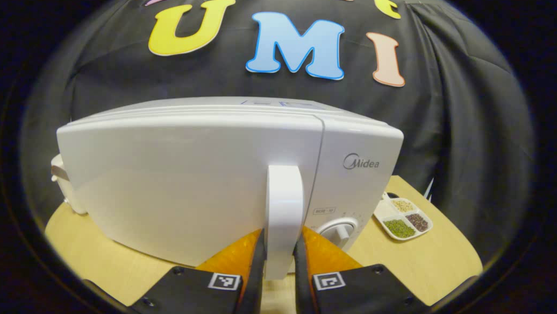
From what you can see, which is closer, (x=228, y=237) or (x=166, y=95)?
(x=228, y=237)

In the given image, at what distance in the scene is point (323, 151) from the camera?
12.4cm

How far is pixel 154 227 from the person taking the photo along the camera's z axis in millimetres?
147

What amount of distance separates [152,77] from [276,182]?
0.668m

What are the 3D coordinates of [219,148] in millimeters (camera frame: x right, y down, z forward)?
(-42, -7, 115)

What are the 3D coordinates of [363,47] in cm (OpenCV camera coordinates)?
(34.7, -51.1, 50.2)

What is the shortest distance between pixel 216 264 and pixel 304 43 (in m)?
0.708

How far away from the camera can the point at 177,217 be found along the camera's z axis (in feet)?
0.458

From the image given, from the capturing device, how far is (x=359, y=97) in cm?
59.5

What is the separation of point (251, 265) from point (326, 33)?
2.501ft

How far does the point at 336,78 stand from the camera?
0.564 meters

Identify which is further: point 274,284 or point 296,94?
point 296,94

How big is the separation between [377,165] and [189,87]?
23.99 inches

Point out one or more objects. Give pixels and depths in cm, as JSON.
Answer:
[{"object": "microwave", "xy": [192, 173], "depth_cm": 12.2}]

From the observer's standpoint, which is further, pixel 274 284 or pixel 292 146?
pixel 274 284

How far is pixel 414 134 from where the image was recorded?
0.630 meters

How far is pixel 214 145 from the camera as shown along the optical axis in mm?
114

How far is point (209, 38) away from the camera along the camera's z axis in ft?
1.457
